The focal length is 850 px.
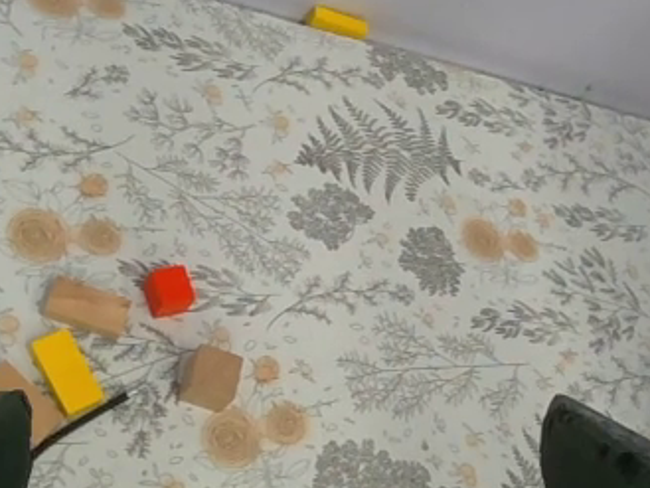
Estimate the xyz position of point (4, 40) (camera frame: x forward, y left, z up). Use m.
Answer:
(0.608, 0.229, 0.145)

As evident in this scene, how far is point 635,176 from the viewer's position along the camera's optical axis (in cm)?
84.2

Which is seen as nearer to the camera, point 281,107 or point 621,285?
point 281,107

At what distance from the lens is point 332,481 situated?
1.829 feet

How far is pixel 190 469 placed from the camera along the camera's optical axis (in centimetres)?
52.1

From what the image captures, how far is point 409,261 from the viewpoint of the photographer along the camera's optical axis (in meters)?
0.673

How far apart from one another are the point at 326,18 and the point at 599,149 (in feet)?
0.976

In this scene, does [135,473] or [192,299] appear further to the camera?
[192,299]

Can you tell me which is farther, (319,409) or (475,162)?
(475,162)

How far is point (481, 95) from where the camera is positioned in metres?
0.798

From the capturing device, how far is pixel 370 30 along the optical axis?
0.771 meters

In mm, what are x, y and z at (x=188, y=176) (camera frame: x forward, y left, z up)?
(620, 100, 48)

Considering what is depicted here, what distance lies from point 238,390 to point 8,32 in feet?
1.003

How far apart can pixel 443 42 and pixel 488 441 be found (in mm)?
368

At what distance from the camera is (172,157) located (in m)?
0.623

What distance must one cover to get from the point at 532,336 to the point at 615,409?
0.301 feet

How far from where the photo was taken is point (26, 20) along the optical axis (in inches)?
24.51

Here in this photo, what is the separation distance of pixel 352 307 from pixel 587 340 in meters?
0.220

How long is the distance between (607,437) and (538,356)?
58.4 centimetres

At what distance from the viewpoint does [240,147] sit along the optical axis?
2.142 feet

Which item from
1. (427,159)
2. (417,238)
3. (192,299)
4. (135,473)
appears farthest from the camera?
(427,159)

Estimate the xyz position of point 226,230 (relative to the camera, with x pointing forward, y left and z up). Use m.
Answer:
(0.613, 0.072, 0.009)

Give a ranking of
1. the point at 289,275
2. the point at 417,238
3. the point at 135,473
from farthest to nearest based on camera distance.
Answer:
the point at 417,238 > the point at 289,275 > the point at 135,473
